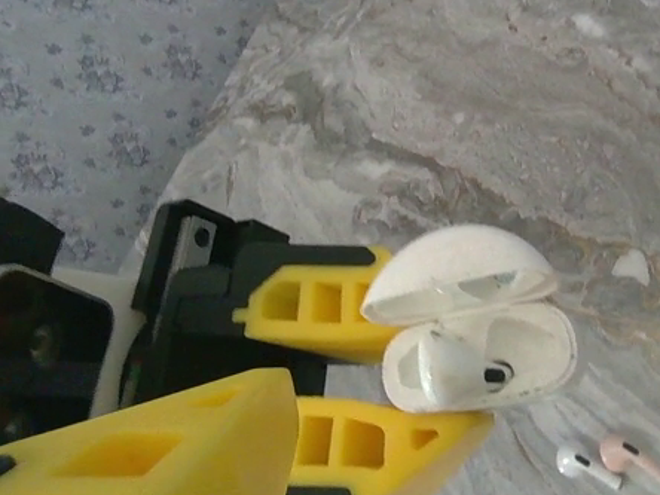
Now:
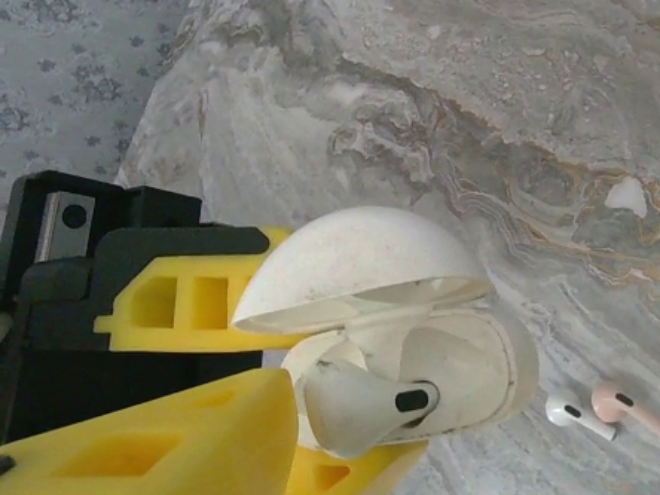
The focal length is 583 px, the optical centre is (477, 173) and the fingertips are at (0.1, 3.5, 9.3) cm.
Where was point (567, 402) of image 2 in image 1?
[577, 452]
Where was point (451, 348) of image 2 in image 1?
[523, 337]
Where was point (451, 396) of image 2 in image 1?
[522, 372]
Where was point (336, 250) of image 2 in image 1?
[451, 249]
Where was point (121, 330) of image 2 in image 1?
[254, 320]
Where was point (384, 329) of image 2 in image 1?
[473, 319]
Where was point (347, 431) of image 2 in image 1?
[451, 386]
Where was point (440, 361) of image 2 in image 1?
[514, 347]
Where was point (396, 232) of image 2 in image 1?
[495, 238]
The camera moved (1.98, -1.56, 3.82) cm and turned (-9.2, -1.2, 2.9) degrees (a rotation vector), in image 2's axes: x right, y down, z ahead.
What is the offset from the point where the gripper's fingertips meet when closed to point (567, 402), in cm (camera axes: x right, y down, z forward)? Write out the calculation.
Match in image 1: (577, 452)
Lens distortion: small
Corrected for the turn = (577, 452) rotated by (9.2, 1.2, -2.9) degrees = (594, 340)
Parallax in y = 340 - 402 = -62 px
Pixels from centre = 340 - 173 = 167 px
Depth = (focal length · move down - pixels from centre · move ahead) / parallax = (583 · (-1.56) - 167 · 3.82) / (-62) = (-909.48 - 637.94) / (-62) = -1547.42 / (-62) = 25.0 cm
Right of the camera = (x - centre x) · depth / focal length = (567 - 477) · 25.0 / 583 = 3.9 cm
Down from the camera = (y - centre y) · depth / focal length = (402 - 173) · 25.0 / 583 = 9.8 cm
Offset = (right, down, depth) - fingertips = (3.9, 9.8, 25.0) - (0.1, 3.5, 9.3) = (3.8, 6.3, 15.7) cm
If I closed now, would that point be between the fingertips? no
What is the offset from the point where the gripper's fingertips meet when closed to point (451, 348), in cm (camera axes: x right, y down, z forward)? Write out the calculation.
Match in image 1: (523, 337)
Lens distortion: small
Corrected for the turn = (523, 337) rotated by (9.2, 1.2, -2.9) degrees = (539, 237)
Parallax in y = 237 - 348 = -111 px
Pixels from centre = 237 - 173 = 64 px
Depth = (focal length · move down - pixels from centre · move ahead) / parallax = (583 · (-1.56) - 64 · 3.82) / (-111) = (-909.48 - 244.48) / (-111) = -1153.96 / (-111) = 10.4 cm
Right of the camera = (x - centre x) · depth / focal length = (451 - 477) · 10.4 / 583 = -0.5 cm
Down from the camera = (y - centre y) · depth / focal length = (348 - 173) · 10.4 / 583 = 3.1 cm
Offset = (right, down, depth) - fingertips = (-0.5, 3.1, 10.4) - (0.1, 3.5, 9.3) = (-0.6, -0.4, 1.1) cm
If I closed now, would that point be between the fingertips? maybe
